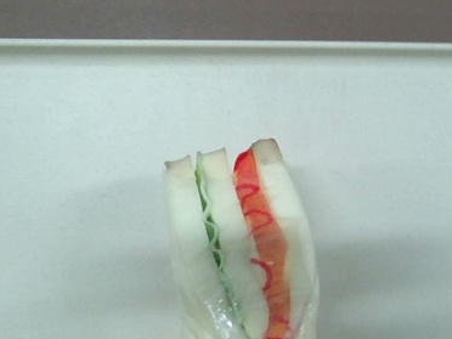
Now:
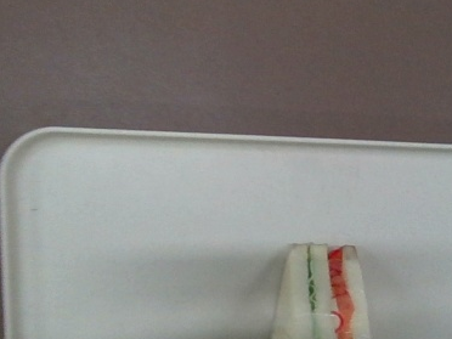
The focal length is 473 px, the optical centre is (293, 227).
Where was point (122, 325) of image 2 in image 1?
[46, 302]
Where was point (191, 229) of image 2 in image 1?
[127, 171]
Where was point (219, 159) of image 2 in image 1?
[157, 77]
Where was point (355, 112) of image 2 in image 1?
[335, 6]
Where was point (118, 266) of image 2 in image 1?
[34, 226]
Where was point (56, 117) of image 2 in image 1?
out of view
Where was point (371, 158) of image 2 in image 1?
[360, 68]
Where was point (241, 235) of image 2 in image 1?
hidden
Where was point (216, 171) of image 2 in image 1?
[155, 93]
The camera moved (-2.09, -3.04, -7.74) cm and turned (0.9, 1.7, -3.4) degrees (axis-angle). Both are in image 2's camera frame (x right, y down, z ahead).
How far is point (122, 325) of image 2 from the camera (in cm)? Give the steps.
Match in image 1: (46, 302)
Lens distortion: small
Without the rotation = (46, 302) rotated by (-0.9, -1.7, 3.4) degrees = (23, 295)
Shift in x = 23 - 122 = -99 px
Pixels from centre = 23 - 293 = -270 px
Depth = (focal length · move right - pixels from centre · move ahead) / shift = (473 · (-2.09) - (-270) · (-7.74)) / (-99) = (-988.57 - 2089.8) / (-99) = -3078.37 / (-99) = 31.1 cm
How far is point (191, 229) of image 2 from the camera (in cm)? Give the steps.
Match in image 1: (127, 171)
Lens distortion: small
Without the rotation = (127, 171) rotated by (-0.9, -1.7, 3.4) degrees = (115, 168)
Shift in x = 115 - 191 = -76 px
Pixels from centre = 115 - 293 = -178 px
Depth = (focal length · move right - pixels from centre · move ahead) / shift = (473 · (-2.09) - (-178) · (-7.74)) / (-76) = (-988.57 - 1377.72) / (-76) = -2366.29 / (-76) = 31.1 cm
